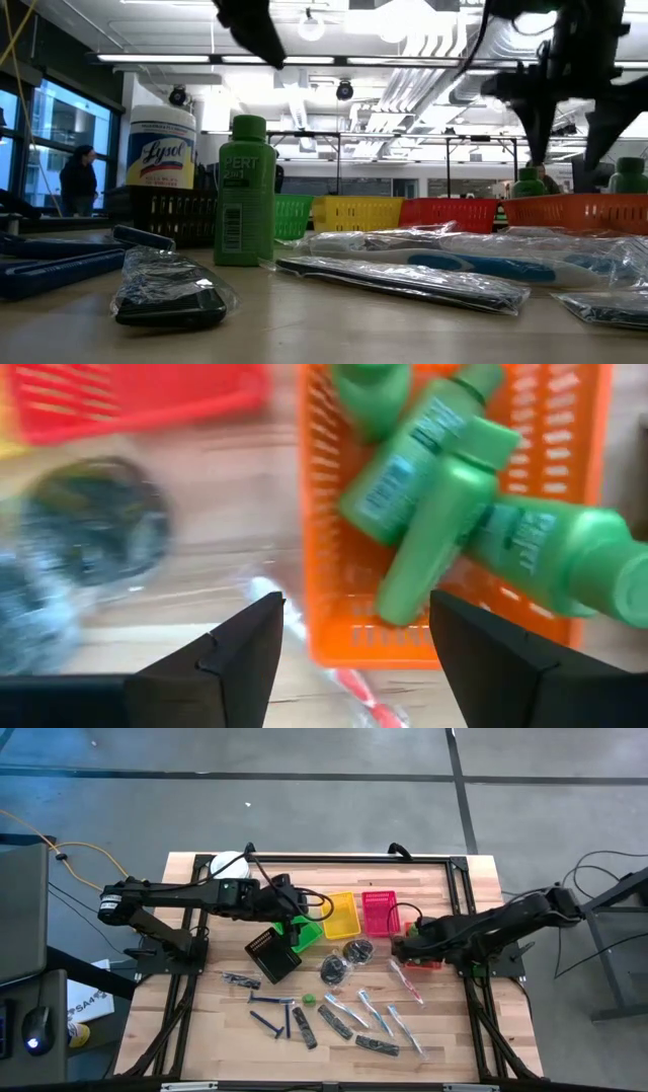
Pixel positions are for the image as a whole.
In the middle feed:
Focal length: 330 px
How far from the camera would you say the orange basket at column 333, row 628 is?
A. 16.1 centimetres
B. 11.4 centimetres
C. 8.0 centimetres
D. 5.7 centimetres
A. 16.1 centimetres
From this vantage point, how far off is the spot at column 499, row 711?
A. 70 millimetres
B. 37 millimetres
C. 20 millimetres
A. 70 millimetres
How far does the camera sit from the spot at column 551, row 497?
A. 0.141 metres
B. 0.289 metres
A. 0.141 metres
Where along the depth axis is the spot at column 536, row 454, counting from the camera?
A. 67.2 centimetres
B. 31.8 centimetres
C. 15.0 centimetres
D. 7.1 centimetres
C. 15.0 centimetres
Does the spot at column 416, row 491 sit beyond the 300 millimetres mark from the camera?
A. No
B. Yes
A. No
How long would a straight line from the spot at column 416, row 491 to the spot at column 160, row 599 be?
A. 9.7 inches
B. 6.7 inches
B. 6.7 inches
